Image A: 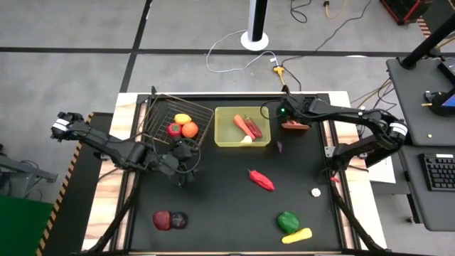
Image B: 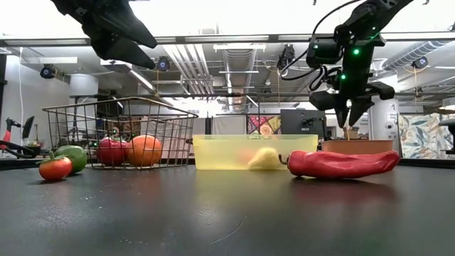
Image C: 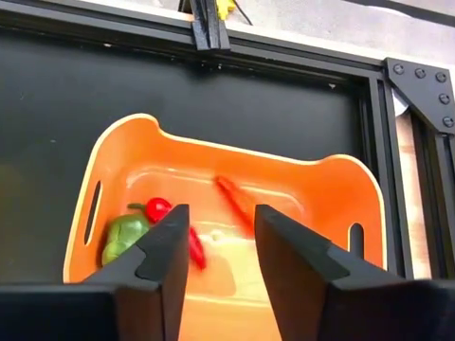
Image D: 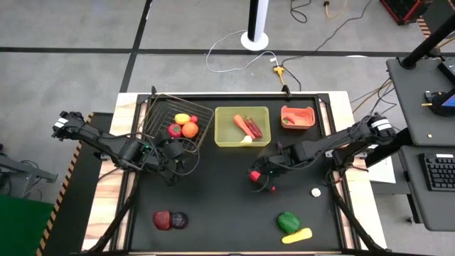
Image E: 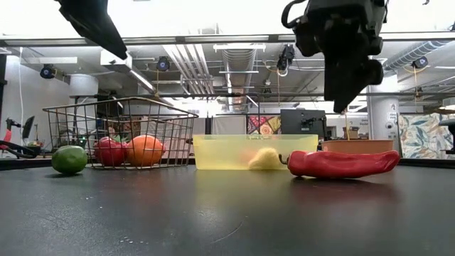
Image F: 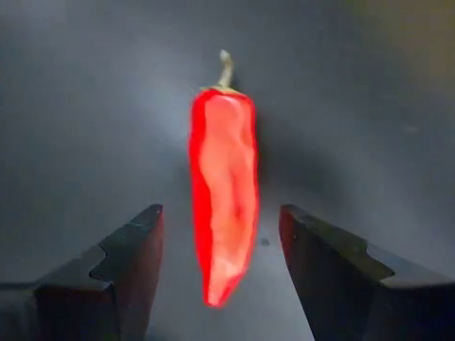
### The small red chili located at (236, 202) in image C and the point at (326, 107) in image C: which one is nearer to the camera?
The small red chili located at (236, 202) in image C.

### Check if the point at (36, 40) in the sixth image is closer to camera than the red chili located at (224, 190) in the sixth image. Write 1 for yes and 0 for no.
0

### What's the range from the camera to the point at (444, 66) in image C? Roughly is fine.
29 cm.

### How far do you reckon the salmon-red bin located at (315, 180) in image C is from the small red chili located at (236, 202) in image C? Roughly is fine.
5 cm.

